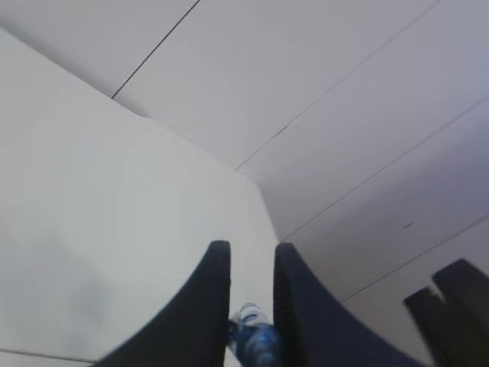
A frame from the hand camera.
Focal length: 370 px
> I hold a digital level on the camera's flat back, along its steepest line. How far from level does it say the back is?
Approx. 67°
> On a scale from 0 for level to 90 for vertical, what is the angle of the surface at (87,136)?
Approx. 0°
